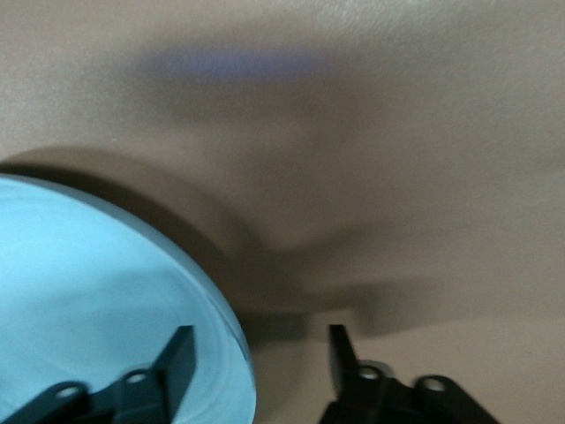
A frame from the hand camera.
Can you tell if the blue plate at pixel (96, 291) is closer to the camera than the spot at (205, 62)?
no
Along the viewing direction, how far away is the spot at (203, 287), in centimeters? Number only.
13.6
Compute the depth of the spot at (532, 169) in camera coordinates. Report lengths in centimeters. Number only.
12.9
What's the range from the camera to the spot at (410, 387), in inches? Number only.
4.3
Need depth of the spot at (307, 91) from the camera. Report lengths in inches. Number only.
5.0
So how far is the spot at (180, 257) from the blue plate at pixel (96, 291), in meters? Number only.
0.057
